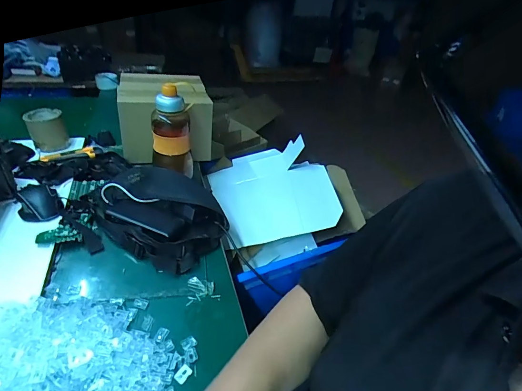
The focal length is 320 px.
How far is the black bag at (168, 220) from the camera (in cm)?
66.9
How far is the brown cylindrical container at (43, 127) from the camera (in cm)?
81.8
